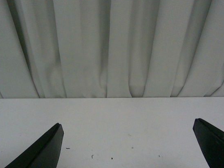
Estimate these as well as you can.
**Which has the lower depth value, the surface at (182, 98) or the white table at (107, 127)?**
the white table at (107, 127)

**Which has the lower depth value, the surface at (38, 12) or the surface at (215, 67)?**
the surface at (38, 12)

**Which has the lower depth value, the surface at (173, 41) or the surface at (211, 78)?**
the surface at (173, 41)

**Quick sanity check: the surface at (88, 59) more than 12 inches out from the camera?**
yes

